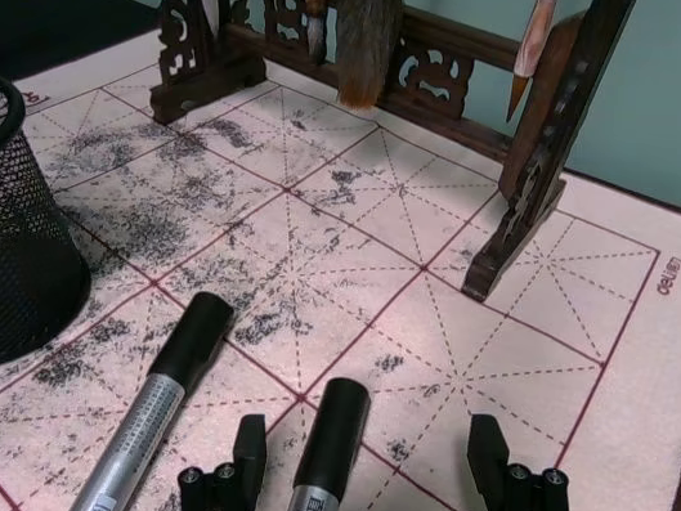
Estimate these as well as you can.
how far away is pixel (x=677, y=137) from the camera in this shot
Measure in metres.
Estimated at 0.303 metres.
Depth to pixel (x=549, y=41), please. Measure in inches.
It's 8.5 inches away.
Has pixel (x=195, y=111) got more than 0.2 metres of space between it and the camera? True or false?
true
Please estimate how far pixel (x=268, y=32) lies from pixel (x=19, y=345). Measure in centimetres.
I'd say 22.5 centimetres.
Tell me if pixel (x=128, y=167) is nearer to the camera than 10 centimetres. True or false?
false
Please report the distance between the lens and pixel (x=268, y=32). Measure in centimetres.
The camera is 31.9 centimetres from pixel (x=268, y=32).
